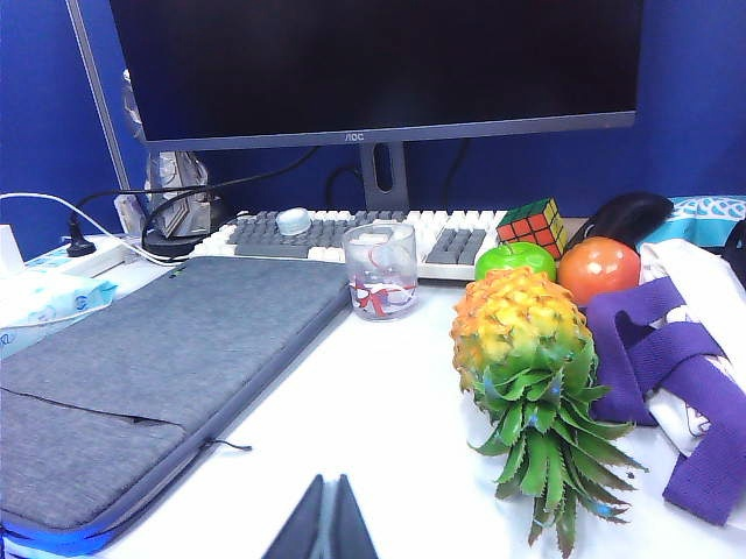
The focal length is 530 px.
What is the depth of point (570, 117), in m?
0.568
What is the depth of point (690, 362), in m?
0.353
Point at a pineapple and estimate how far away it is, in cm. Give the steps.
Location: (515, 327)
Edge pixels: (481, 279), (582, 505)
Span in the image = sqrt((582 - 481)**2 + (505 - 279)**2) = 248 px
Actual span ~ 16.6 cm
Depth = focal length * actual span / span in the image = 530 * 16.6 / 248 = 35.5 cm
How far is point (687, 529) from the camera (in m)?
0.301
